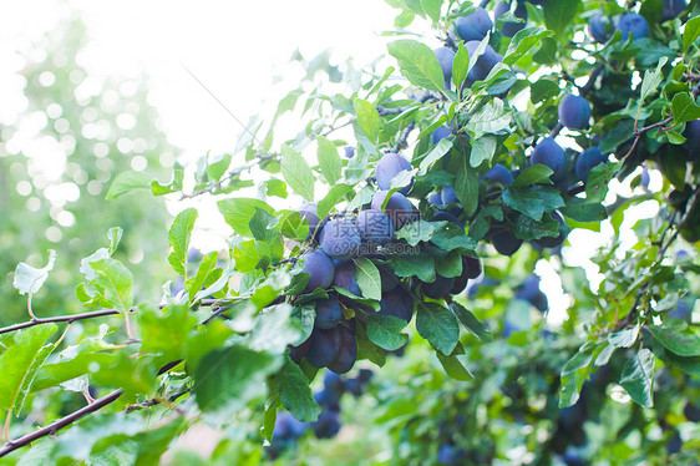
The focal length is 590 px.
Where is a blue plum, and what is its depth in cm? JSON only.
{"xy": [344, 351], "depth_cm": 49.8}
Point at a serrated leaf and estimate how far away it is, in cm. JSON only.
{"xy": [232, 376], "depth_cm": 36.2}
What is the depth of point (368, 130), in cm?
54.2
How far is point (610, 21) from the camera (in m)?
0.703
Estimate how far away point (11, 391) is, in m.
0.439
